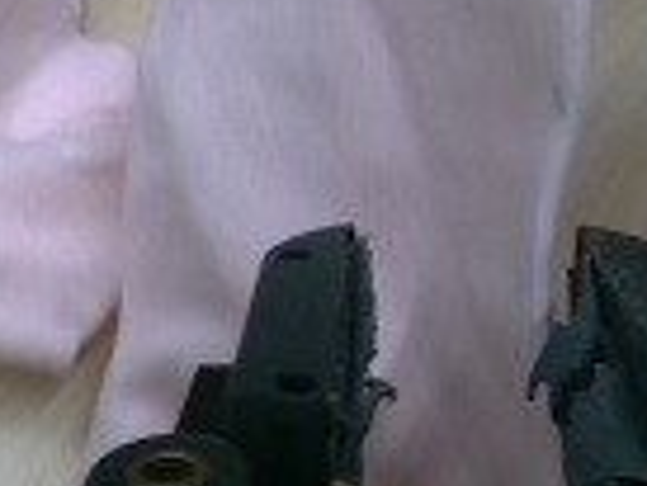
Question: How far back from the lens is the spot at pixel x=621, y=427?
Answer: 8.0 cm

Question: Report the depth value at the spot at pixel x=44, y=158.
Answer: 17.1 cm

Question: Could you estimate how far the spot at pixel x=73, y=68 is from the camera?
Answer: 19.2 cm

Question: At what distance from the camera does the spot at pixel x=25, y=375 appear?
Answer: 16.6 cm

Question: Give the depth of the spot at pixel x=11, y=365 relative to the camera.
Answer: 16.7 cm

